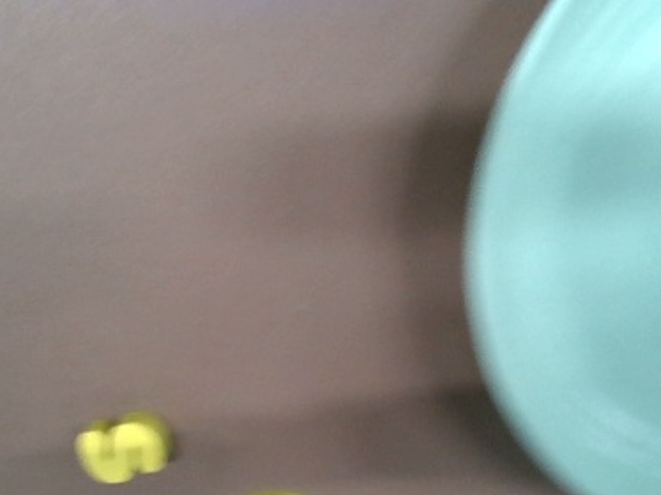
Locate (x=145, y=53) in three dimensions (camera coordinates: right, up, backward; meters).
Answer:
(-0.049, 0.051, -0.184)

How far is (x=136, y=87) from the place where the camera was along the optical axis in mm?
186

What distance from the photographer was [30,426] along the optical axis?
0.21 metres

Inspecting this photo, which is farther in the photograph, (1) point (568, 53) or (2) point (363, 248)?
(2) point (363, 248)

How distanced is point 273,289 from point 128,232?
44 mm

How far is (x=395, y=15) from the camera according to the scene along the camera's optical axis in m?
0.18

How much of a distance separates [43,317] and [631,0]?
7.17 inches

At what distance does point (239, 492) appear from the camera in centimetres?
21.7

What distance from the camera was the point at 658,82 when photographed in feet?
0.60

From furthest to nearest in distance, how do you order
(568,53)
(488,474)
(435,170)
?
1. (488,474)
2. (435,170)
3. (568,53)

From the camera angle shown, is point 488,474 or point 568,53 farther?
point 488,474

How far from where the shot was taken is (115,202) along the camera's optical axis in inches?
7.62

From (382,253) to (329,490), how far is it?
0.266 ft

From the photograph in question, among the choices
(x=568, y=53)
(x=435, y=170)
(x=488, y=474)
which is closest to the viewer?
(x=568, y=53)

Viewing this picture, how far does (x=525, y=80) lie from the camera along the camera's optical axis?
16.2 centimetres

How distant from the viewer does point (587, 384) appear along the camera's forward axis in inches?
7.86

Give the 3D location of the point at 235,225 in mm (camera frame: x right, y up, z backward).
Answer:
(-27, 6, -196)

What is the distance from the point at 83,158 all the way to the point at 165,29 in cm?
4.2

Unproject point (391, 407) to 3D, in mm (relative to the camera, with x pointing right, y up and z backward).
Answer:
(19, -50, -210)

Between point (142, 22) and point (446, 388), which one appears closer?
point (142, 22)

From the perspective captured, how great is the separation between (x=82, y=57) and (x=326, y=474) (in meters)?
0.14

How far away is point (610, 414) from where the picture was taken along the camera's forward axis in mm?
202

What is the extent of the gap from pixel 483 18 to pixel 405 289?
76 mm
